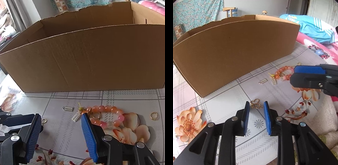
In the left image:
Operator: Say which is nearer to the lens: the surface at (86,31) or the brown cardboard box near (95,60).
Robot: The surface at (86,31).
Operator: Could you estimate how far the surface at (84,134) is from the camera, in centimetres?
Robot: 10.0 cm.
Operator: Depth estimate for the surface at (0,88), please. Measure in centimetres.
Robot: 28.4 cm.
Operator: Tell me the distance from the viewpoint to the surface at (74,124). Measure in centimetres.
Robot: 16.4 cm.
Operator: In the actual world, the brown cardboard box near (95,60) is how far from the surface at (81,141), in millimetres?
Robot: 112 mm.
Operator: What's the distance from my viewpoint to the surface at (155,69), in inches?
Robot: 5.5 in.
